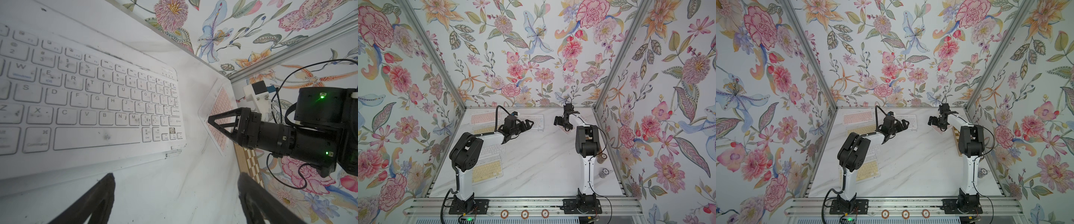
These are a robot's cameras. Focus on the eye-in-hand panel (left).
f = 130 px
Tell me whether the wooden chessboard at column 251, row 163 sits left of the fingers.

No.

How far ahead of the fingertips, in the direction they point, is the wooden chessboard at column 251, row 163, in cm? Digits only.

23.4

